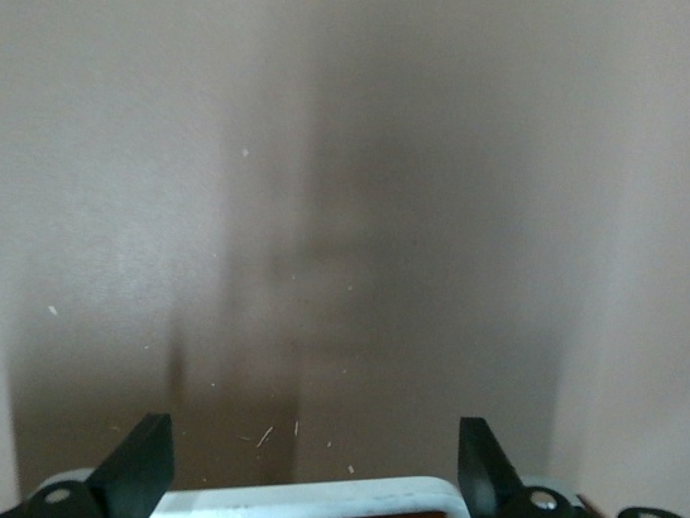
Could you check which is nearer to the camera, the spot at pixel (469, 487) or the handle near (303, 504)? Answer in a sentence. The nearer one is the spot at pixel (469, 487).
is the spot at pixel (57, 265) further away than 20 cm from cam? Yes
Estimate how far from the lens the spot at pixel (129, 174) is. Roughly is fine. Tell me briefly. About 28 cm from the camera.
